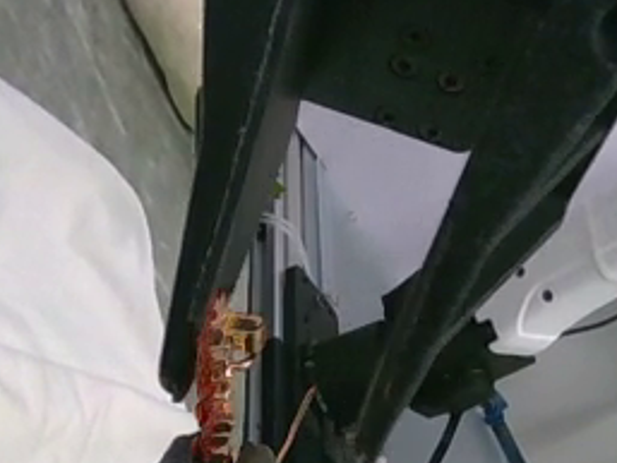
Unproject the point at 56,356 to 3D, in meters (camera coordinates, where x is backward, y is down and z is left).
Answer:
(-0.405, 0.055, 0.111)

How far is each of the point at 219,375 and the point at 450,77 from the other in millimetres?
66

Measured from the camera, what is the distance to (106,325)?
447 millimetres

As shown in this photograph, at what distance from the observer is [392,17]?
0.17 m

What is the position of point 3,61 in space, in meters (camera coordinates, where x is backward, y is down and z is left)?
(-0.475, -0.084, 0.152)

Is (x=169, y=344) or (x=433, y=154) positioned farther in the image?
(x=433, y=154)

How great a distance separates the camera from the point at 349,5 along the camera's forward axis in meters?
0.17

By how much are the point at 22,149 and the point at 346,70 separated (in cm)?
28.4

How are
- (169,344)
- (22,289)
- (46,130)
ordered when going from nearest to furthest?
1. (169,344)
2. (22,289)
3. (46,130)

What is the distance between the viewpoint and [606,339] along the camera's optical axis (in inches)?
48.27

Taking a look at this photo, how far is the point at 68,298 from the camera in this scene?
430 mm

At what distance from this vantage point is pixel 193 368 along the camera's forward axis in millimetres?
154

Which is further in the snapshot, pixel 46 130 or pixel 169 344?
pixel 46 130

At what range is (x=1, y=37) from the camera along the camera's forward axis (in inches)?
18.97

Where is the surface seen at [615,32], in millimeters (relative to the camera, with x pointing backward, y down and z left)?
(-137, -27, -43)

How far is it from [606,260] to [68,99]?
30.7cm

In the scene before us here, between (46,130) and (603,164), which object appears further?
(603,164)

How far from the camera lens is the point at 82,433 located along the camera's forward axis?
38.6 centimetres

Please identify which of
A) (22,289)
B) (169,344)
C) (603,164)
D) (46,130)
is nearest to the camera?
(169,344)

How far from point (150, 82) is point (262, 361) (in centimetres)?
19.7

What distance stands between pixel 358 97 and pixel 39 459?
0.24m

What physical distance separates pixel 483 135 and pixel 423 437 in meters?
0.72

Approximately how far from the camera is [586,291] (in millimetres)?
540
